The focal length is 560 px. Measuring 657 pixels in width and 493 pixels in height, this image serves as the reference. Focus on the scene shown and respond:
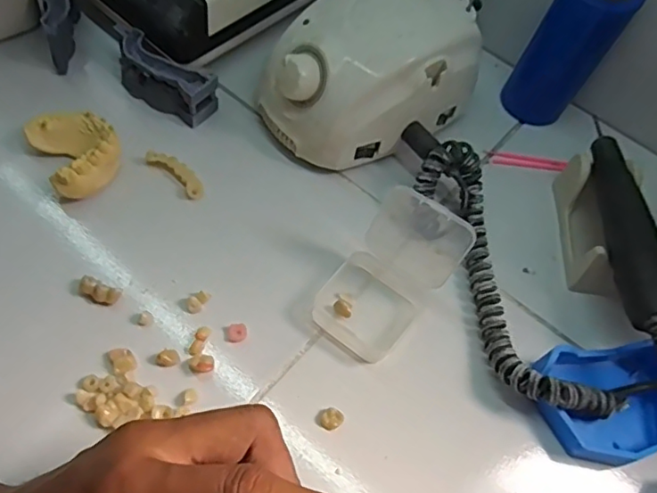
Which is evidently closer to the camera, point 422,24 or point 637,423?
point 637,423

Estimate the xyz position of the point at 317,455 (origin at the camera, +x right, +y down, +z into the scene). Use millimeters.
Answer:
(-6, 117, 307)

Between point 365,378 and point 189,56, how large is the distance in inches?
10.27

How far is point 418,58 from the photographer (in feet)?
1.26

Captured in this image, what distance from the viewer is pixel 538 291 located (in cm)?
39.1

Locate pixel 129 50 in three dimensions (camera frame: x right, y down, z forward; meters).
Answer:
(-0.146, -0.143, 0.406)

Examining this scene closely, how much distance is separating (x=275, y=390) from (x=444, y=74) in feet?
0.78

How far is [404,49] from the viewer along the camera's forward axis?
1.254 feet

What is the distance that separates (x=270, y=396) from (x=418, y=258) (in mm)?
139

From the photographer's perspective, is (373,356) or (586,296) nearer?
(373,356)

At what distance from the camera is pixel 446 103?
1.380 ft

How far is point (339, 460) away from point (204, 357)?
9.6cm

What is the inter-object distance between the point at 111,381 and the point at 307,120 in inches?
8.34

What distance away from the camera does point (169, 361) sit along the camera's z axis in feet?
1.04

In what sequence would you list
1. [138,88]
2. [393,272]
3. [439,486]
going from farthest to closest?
1. [138,88]
2. [393,272]
3. [439,486]

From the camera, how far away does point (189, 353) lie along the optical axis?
1.061 feet

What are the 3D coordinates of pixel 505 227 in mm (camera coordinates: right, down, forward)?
(122, -12, 413)

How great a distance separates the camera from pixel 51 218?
1.168ft

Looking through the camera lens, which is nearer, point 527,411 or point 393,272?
point 527,411

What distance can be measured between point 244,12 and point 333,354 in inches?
10.32

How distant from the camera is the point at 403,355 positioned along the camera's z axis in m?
0.35

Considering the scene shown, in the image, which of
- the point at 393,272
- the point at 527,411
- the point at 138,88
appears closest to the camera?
the point at 527,411

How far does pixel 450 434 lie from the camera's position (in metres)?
0.33
